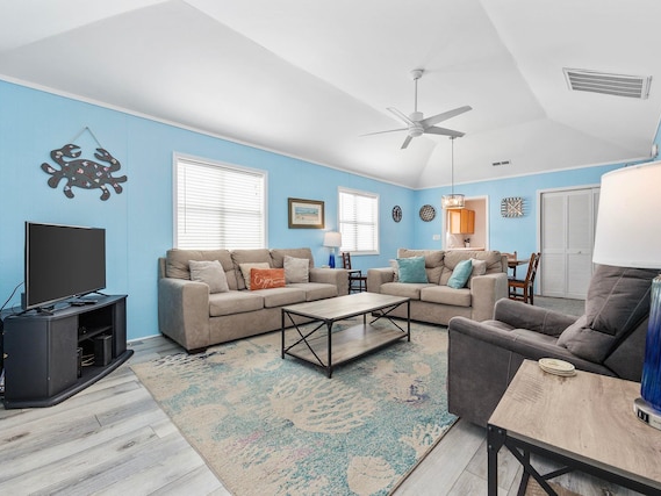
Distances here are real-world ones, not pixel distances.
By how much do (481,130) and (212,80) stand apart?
15.2ft

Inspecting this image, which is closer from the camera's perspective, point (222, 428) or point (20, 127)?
point (222, 428)

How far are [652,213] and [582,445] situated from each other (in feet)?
2.08

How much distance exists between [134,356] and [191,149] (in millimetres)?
2495

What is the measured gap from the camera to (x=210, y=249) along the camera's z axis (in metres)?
4.22

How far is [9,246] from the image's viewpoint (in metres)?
2.77

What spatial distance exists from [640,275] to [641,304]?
4.7 inches

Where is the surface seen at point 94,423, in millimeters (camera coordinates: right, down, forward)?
(-1425, 1060, 1910)

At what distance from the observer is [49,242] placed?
233cm

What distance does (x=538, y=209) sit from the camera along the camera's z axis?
6.34 m

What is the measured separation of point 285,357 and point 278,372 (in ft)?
1.08

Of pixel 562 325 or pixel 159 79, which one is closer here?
pixel 562 325

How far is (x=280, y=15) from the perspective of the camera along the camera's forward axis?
2.71 m

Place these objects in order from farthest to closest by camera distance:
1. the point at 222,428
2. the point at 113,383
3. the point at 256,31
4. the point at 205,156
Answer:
1. the point at 205,156
2. the point at 256,31
3. the point at 113,383
4. the point at 222,428

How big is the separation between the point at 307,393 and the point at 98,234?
2.43m

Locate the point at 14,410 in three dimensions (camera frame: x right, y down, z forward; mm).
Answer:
(-2051, 1056, 2050)

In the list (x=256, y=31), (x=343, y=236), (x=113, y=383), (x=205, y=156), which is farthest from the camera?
(x=343, y=236)

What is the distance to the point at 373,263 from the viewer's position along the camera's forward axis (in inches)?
271

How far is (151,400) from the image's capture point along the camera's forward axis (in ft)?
7.17

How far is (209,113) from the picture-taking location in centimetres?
383

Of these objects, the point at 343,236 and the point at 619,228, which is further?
the point at 343,236

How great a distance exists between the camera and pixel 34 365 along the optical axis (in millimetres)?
2109

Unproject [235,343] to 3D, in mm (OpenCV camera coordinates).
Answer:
(-1020, 1019, 3384)
